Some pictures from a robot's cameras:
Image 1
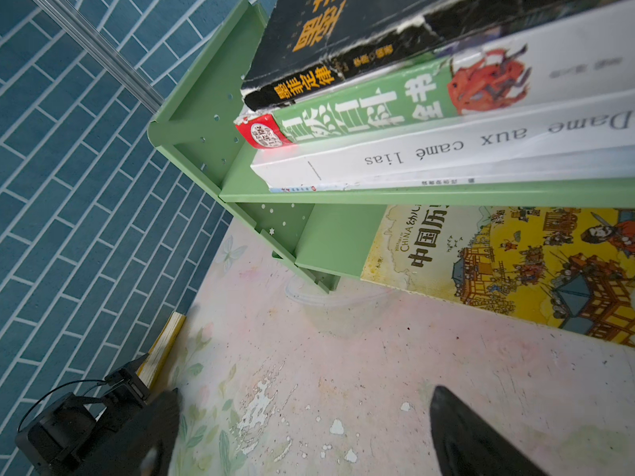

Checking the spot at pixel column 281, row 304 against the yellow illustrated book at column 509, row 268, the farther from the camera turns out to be the spot at pixel column 281, row 304.
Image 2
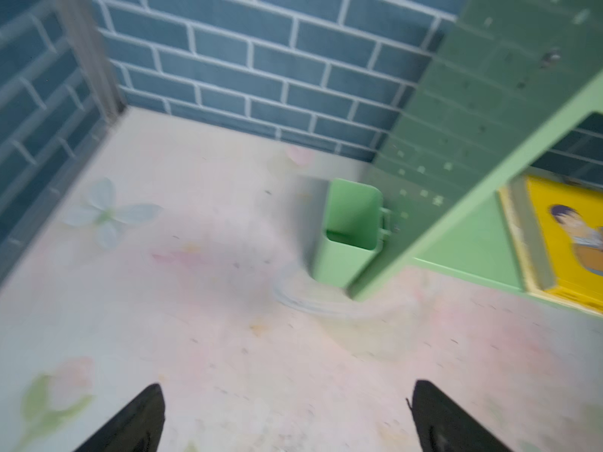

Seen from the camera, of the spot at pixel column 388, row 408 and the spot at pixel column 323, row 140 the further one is the spot at pixel column 323, row 140.
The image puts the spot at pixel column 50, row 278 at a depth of 11 inches.
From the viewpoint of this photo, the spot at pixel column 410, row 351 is 13 inches away.
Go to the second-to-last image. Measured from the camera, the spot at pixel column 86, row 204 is 22 inches away.
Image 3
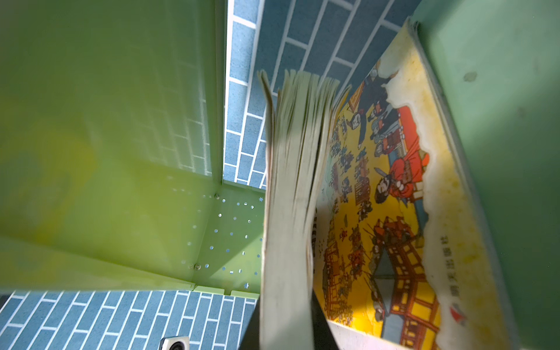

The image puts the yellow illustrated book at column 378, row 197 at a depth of 5 inches.
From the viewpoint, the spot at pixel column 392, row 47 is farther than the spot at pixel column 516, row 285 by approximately 3 inches.
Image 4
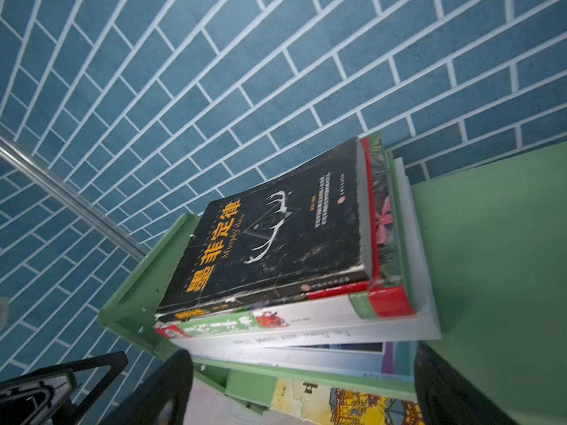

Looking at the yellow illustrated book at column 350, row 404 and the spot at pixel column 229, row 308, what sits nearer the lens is the spot at pixel column 229, row 308.
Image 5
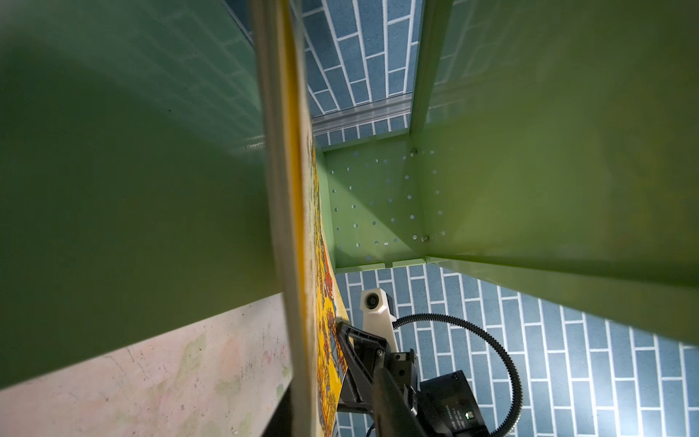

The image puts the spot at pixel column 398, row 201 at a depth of 15 inches.
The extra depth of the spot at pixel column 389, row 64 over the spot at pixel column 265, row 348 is 3 inches.
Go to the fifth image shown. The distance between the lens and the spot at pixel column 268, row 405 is 15 inches.
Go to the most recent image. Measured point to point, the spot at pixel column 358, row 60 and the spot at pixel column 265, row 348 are 20 inches apart.
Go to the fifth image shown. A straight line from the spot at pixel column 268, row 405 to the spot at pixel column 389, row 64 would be 24 inches long.
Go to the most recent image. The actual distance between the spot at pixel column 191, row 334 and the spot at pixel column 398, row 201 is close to 13 inches.
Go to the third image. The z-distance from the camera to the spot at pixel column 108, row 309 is 25 inches.
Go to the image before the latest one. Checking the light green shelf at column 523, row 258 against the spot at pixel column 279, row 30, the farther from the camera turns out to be the spot at pixel column 279, row 30.
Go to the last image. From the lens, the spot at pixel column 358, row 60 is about 18 inches away.
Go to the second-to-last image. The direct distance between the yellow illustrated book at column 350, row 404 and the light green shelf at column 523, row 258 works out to 10 inches.
